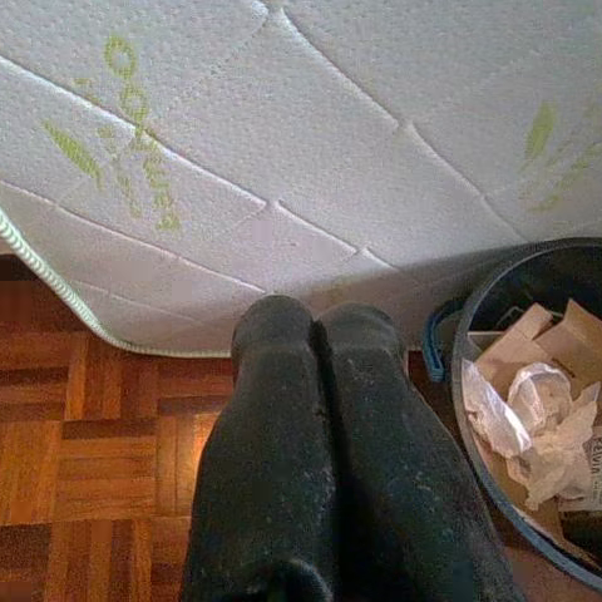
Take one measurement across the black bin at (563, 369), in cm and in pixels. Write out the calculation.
Physical size ≈ 26.9 cm
Edge pixels: (563, 240), (563, 570)
Size in the image = 570 - 240 = 330 px
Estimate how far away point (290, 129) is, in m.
0.309
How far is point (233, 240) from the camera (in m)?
0.423
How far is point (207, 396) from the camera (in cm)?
71.4
